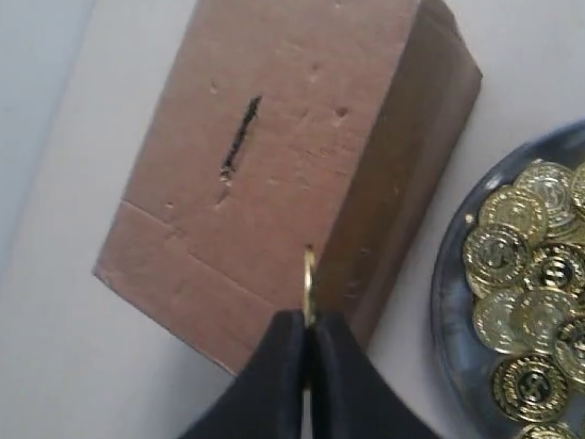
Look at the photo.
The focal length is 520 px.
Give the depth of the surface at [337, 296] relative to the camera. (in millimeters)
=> 251 millimeters
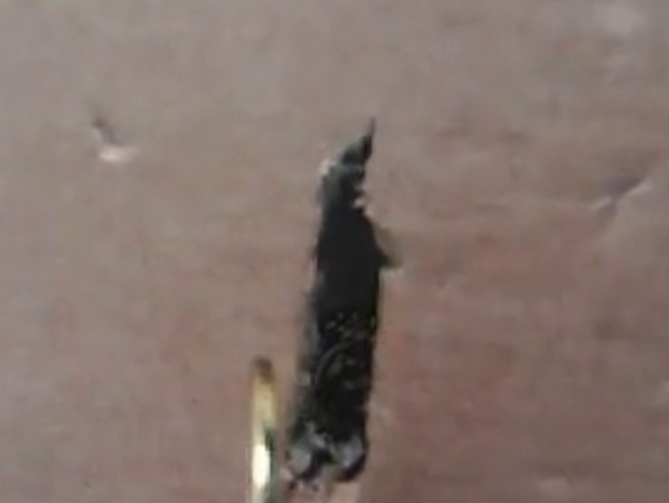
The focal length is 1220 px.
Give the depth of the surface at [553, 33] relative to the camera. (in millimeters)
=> 133 millimeters
